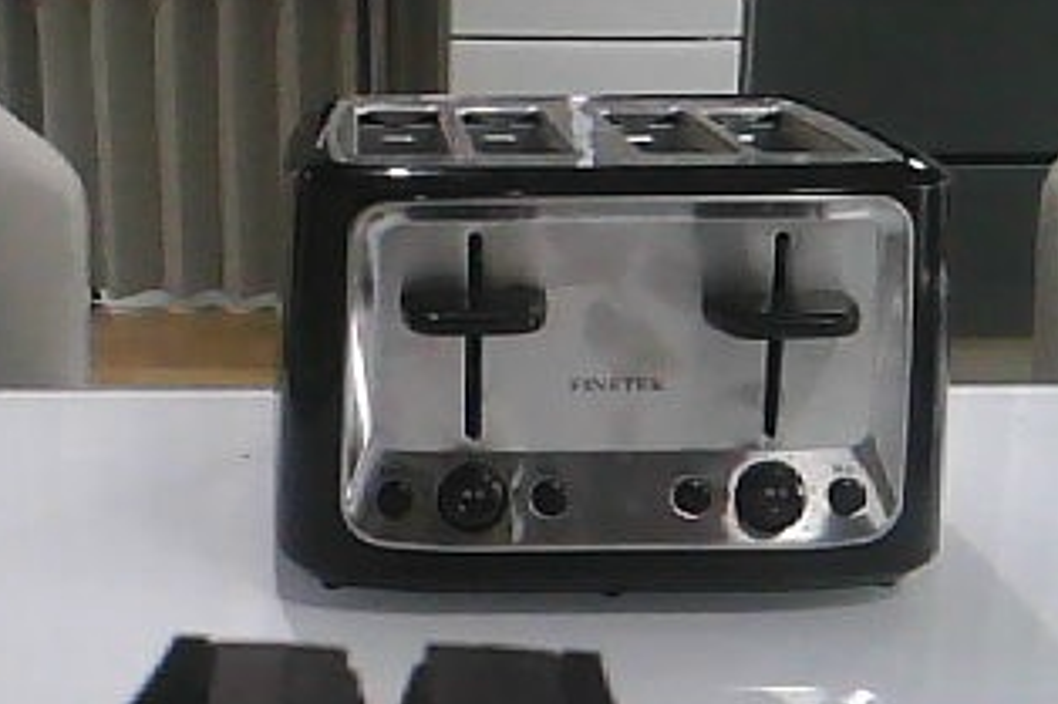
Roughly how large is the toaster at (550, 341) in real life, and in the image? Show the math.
True size ≈ 25.1 cm
Endpoints: (284, 341), (941, 341)
Size in pixels = 941 - 284 = 657 px
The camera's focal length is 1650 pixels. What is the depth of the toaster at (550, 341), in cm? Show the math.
Depth = focal length × true size / size in pixels = 1650 × 25.1 / 657 = 63.0 cm
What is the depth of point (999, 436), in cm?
86.3
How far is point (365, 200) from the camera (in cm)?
61.6
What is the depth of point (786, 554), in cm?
64.3
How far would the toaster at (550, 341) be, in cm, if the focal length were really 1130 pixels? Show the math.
Depth = focal length × true size / size in pixels = 1130 × 25.1 / 657 = 43.2 cm
